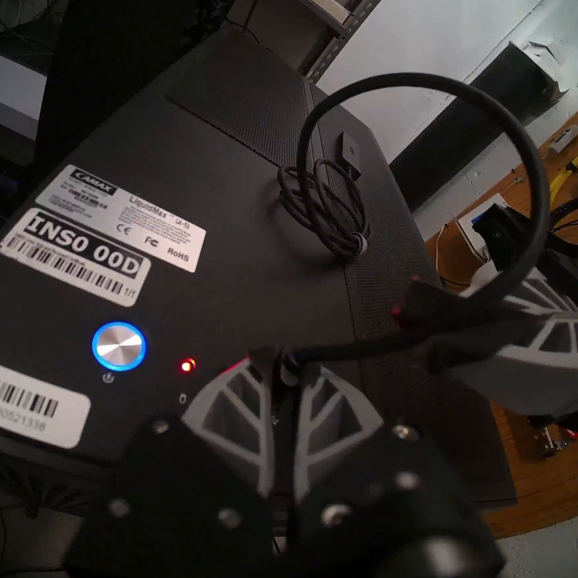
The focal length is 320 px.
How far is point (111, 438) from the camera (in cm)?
8.6
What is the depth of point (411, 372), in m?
0.20
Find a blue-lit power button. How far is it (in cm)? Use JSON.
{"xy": [119, 344], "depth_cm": 10.4}
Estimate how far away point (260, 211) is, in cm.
20.3
